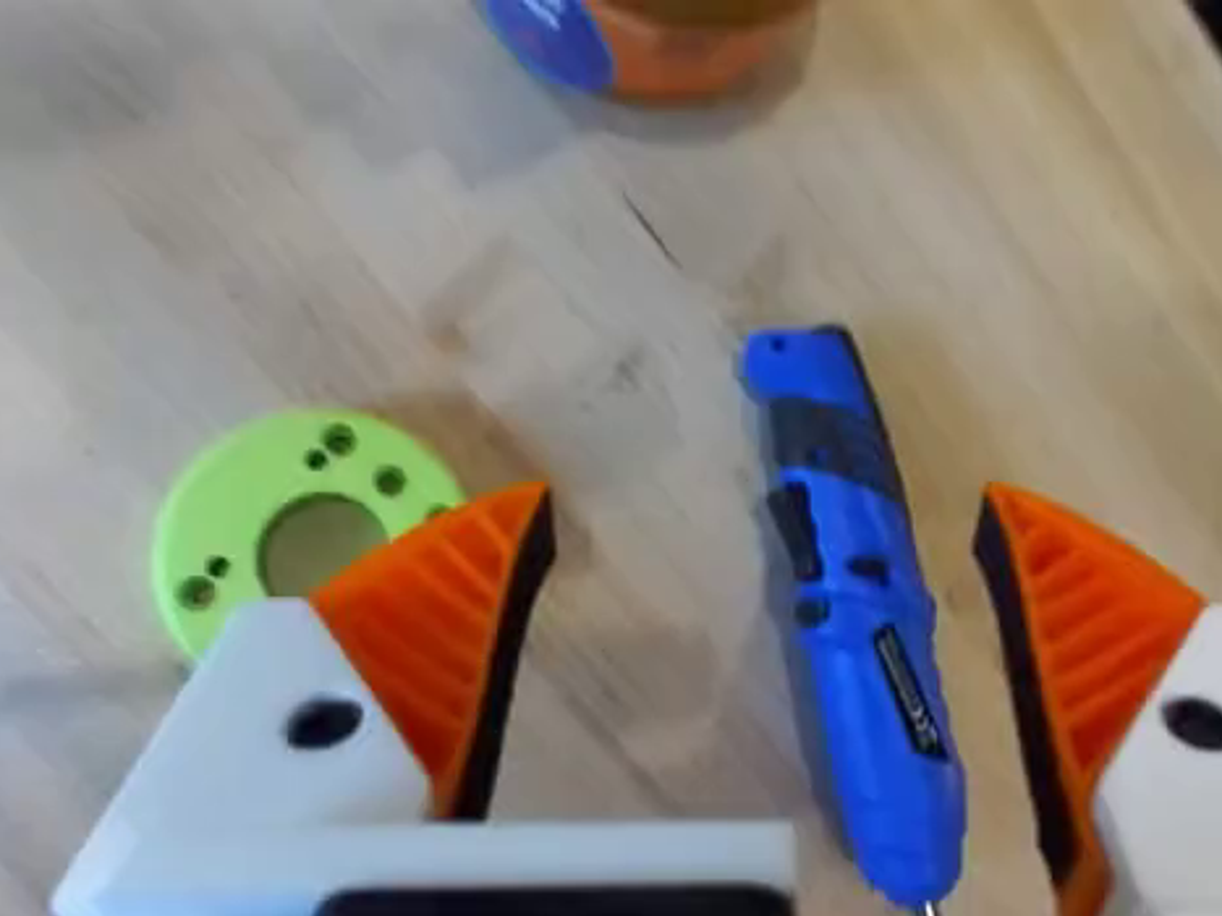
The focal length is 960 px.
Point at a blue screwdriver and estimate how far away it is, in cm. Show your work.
Location: (864, 613)
Edges: (799, 642), (932, 614)
Apparent size = √((932 − 799)² + (642 − 614)²) = 136 px
Real size ≈ 4.9 cm
Distance from the camera = focal length × real size ÷ apparent size = 960 × 4.9 ÷ 136 = 34.6 cm
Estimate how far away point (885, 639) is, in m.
0.329
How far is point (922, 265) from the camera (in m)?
0.398
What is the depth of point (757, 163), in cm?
37.5
